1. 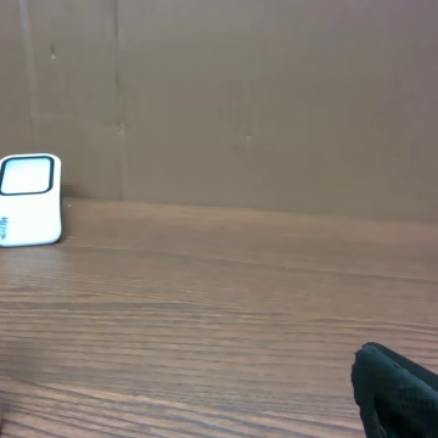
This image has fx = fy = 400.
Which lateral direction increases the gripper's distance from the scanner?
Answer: Right.
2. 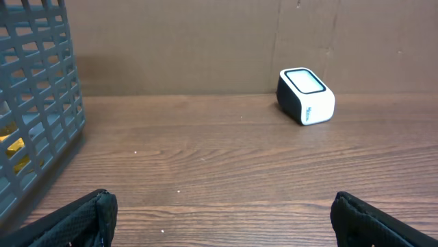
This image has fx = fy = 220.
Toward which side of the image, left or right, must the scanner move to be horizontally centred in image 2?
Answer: Left.
